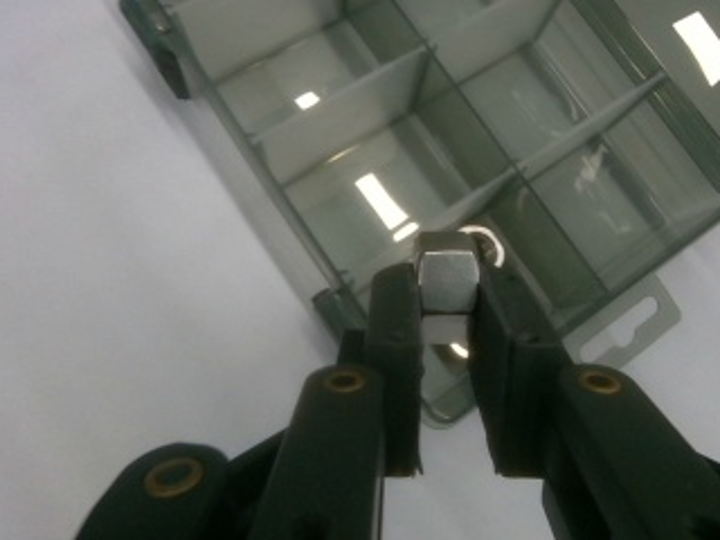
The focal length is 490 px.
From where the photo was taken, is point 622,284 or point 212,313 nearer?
point 622,284

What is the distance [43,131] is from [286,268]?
0.101m

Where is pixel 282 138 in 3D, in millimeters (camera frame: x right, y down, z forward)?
(-23, -40, 149)

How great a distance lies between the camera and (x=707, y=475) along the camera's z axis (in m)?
0.049

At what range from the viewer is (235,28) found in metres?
0.169

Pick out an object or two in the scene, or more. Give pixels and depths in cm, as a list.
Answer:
- steel hex nut [444,275]: 9.2 cm

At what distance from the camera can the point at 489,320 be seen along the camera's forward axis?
0.086 metres

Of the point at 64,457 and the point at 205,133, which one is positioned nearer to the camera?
the point at 64,457

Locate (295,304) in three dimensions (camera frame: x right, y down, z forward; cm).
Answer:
(-2.2, 1.2, 17.6)

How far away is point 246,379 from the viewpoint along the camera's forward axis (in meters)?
0.171

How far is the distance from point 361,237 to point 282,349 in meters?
0.049

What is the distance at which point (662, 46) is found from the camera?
0.200 m

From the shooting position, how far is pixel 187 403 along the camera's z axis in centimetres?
16.9

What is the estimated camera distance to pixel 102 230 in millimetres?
179

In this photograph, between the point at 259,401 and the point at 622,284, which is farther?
the point at 259,401

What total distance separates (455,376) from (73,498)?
0.131 meters

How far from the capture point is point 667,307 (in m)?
0.144

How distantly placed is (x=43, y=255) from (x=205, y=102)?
3.09 inches
